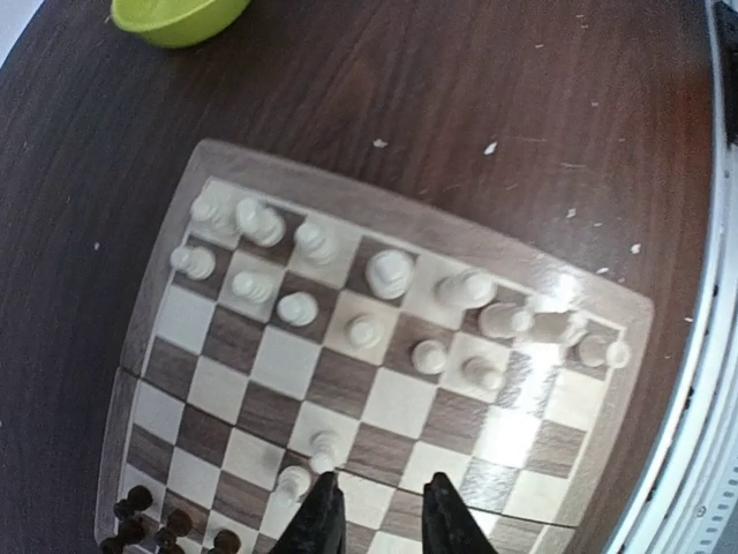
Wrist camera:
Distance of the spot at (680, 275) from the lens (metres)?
0.216
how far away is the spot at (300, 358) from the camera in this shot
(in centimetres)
19.1
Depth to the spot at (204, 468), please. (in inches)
7.4
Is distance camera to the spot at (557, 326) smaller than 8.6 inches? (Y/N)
Y
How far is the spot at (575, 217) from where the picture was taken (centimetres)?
22.0
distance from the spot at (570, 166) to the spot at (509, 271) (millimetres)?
94
